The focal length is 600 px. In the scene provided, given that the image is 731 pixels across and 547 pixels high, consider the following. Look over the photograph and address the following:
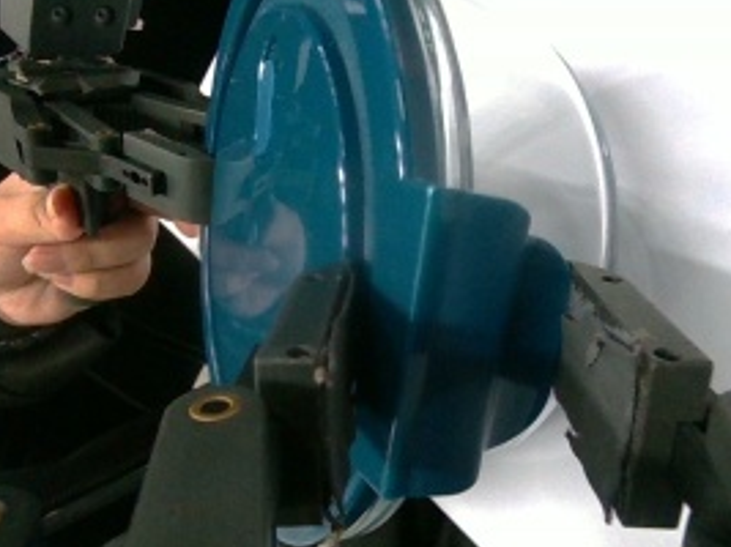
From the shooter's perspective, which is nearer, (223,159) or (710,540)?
(710,540)

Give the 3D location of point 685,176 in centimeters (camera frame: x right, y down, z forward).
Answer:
(8.6, -2.6, 15.5)

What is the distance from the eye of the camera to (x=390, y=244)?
90 mm

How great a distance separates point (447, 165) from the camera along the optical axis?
9.1 centimetres

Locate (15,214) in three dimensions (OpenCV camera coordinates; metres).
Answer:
(-0.150, -0.025, 0.263)

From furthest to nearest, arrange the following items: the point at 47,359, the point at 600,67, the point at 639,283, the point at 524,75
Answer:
the point at 47,359 > the point at 524,75 > the point at 600,67 > the point at 639,283

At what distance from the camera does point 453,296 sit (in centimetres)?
8.6

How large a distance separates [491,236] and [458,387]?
2.3cm

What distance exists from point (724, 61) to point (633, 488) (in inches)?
5.37

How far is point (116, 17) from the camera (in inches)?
10.43

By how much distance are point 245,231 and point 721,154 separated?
0.13 m

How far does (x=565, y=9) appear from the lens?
0.22 metres

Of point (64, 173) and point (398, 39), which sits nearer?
point (398, 39)

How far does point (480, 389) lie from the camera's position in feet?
0.30

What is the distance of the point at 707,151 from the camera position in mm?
152

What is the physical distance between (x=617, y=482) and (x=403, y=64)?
0.217 feet

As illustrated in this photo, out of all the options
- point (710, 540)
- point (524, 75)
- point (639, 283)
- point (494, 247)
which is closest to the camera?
point (710, 540)

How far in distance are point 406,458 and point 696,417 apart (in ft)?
0.14

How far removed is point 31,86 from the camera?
241mm

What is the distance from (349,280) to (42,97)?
20.7 cm

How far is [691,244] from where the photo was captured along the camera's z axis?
0.484 feet

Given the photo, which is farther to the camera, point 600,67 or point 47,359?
point 47,359

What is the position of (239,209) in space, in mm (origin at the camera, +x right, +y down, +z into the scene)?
(-38, -19, 182)
